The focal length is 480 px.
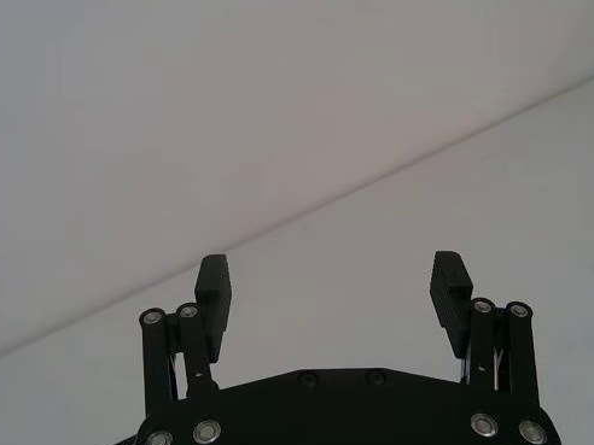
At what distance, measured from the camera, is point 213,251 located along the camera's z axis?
499 mm

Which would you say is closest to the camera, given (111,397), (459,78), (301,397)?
(301,397)

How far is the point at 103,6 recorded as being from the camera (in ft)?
1.222

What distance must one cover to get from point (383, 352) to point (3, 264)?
316mm

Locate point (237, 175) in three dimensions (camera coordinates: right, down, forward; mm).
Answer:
(-59, -47, 479)

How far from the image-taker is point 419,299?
0.381 meters

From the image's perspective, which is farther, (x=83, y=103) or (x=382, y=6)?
(x=382, y=6)

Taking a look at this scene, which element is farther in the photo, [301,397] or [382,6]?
[382,6]

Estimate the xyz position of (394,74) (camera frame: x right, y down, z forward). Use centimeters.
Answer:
(11.1, -16.9, 53.5)

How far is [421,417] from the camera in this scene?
4.06 inches

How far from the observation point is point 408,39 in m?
0.529

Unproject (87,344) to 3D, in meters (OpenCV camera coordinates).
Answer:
(-0.184, 0.108, 0.424)

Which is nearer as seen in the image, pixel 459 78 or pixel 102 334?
pixel 102 334

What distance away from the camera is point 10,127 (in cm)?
36.8

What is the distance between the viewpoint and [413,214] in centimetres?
49.5

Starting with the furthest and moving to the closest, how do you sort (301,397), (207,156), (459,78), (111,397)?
1. (459,78)
2. (207,156)
3. (111,397)
4. (301,397)

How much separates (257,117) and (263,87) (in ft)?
0.097

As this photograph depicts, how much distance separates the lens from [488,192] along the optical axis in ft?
1.640

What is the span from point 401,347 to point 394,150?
297mm

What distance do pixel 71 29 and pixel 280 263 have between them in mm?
264

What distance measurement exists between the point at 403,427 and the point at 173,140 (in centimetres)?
37.9

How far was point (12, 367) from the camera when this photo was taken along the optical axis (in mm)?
423

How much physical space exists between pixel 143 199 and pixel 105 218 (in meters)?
0.036
